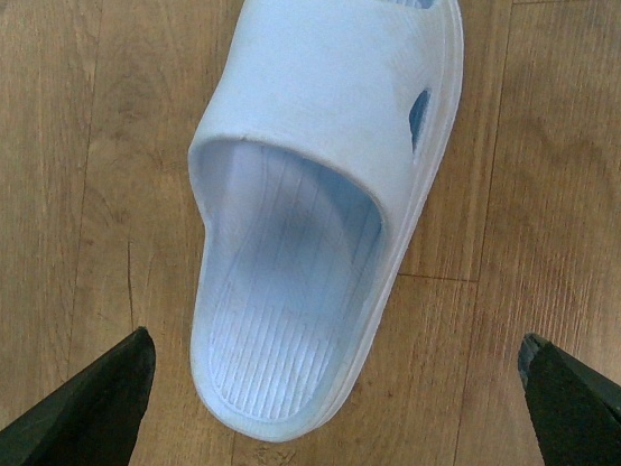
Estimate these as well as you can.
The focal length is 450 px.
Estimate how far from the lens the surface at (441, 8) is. 183 millimeters
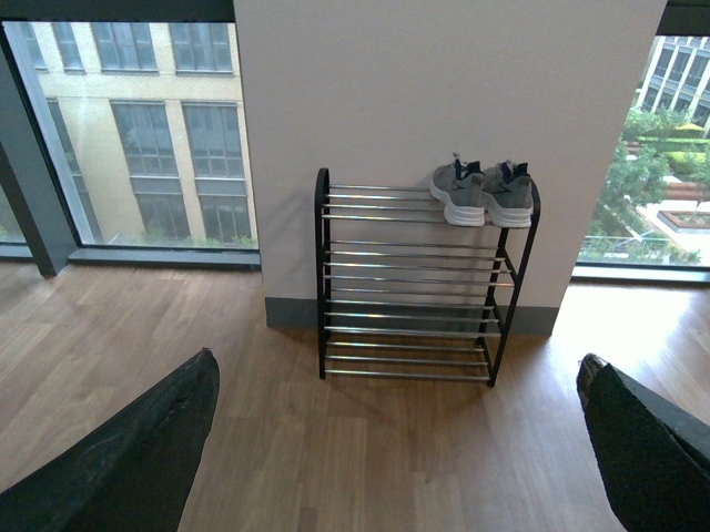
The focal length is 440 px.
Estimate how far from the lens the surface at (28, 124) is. 1528 millimeters
